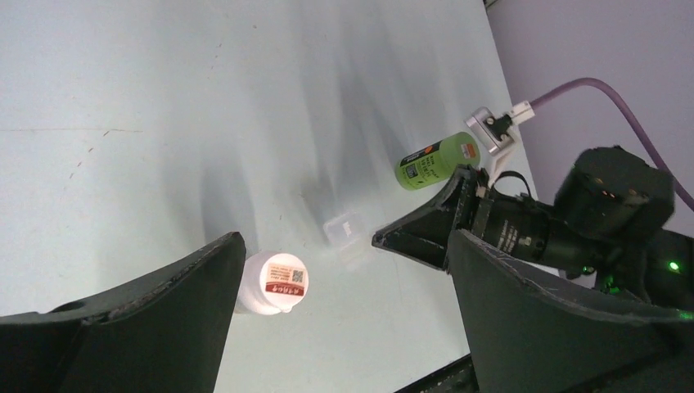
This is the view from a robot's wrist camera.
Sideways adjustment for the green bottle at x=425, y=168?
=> right: 10.0 cm
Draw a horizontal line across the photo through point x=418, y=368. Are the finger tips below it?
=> no
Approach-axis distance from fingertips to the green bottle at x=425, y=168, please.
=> ~24.1 cm
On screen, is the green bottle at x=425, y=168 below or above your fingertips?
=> above
